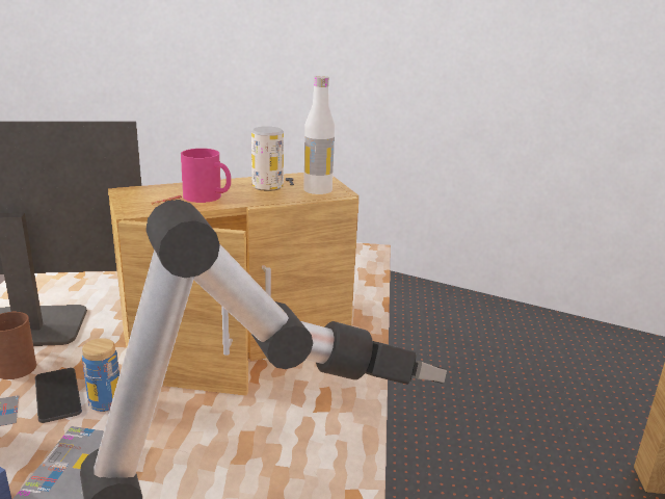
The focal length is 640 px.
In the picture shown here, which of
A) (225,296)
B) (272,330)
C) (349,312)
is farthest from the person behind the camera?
(349,312)

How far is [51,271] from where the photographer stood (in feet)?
4.562

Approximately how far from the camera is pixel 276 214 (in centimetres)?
123.8

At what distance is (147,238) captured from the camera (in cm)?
113.0

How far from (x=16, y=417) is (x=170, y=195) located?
500 mm

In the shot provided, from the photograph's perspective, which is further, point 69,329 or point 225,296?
point 69,329

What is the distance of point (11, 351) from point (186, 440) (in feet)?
1.353

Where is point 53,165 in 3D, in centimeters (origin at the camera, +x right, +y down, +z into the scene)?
(-57.5, -17.2, 129.9)

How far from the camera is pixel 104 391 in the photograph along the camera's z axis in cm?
115.8

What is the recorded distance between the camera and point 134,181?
133.7cm

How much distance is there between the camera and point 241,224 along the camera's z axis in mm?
1432

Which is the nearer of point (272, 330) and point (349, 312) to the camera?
point (272, 330)

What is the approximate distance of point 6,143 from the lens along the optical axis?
1267 millimetres

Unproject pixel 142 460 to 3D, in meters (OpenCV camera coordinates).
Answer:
(-0.321, 0.356, 1.071)

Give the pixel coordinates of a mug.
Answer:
(10, 345)

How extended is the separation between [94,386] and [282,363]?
0.482m

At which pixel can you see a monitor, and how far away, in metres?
[4,206], 1.317 metres

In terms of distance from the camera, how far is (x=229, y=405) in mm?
1213

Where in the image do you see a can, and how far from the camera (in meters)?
[267,158], 1.282 meters

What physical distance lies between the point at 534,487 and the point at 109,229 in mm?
1656
